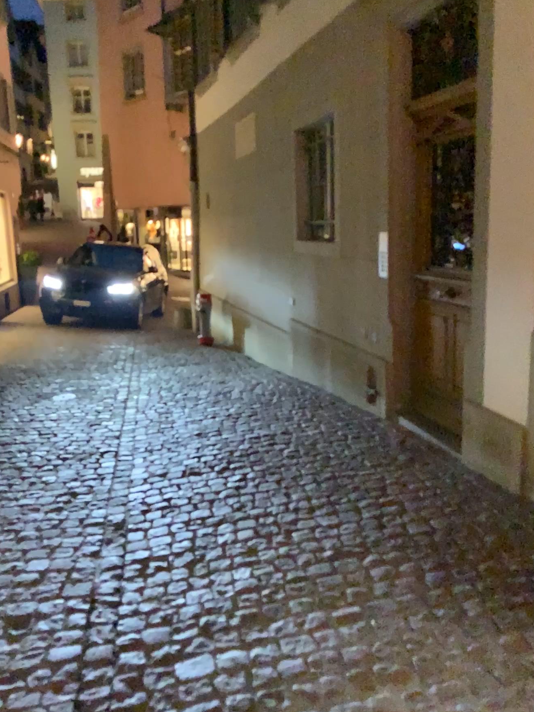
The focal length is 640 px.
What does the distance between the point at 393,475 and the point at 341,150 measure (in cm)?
244

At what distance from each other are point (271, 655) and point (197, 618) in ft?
1.16

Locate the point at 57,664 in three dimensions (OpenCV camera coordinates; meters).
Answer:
(-0.68, 1.00, 2.10)

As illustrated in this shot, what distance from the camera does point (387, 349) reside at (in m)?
4.45

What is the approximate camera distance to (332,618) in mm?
2219

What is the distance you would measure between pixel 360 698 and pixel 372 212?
3.36 meters

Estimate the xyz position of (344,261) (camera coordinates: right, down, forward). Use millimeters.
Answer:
(600, -734, 4973)

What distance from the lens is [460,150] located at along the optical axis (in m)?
3.68

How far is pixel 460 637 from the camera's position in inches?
81.1

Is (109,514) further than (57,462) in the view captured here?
No

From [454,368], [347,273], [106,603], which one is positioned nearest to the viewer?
[106,603]

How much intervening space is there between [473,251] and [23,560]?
255 centimetres

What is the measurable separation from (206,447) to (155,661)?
7.22 ft

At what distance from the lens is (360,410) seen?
488 cm

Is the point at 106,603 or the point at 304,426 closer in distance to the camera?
the point at 106,603

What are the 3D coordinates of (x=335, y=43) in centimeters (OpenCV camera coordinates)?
(49, -224, 459)

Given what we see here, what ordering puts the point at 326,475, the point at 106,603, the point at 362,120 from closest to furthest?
the point at 106,603
the point at 326,475
the point at 362,120

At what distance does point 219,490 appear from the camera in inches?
137

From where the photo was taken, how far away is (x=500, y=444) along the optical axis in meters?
3.17

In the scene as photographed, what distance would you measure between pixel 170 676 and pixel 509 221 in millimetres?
2383

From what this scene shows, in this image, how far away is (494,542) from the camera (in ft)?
8.65

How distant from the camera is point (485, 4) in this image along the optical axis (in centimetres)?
296

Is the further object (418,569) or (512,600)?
(418,569)
